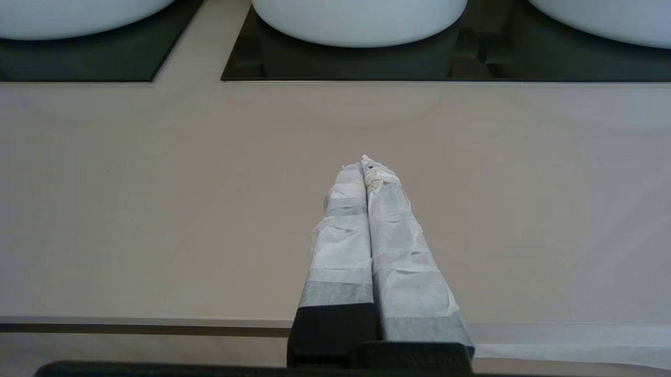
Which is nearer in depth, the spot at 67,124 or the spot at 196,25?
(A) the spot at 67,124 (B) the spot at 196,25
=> A
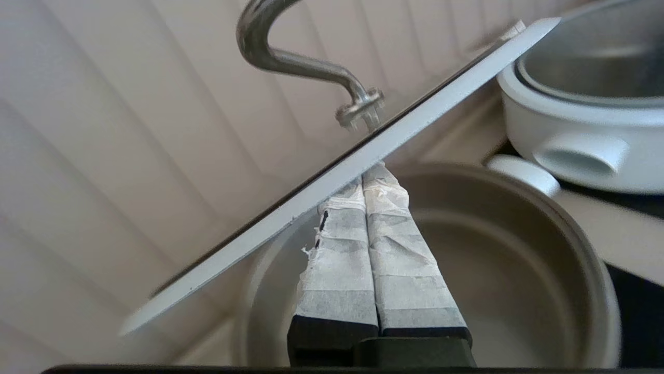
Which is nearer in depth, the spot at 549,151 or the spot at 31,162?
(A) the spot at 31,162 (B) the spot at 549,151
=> A
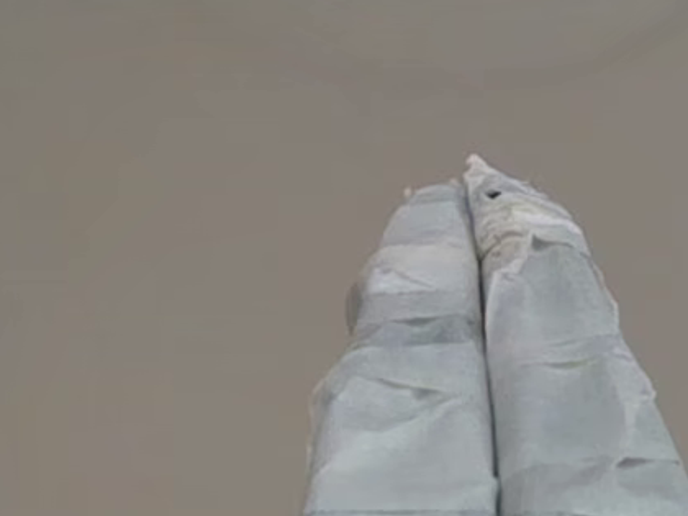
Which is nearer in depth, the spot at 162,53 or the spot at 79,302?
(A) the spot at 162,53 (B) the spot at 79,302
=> B
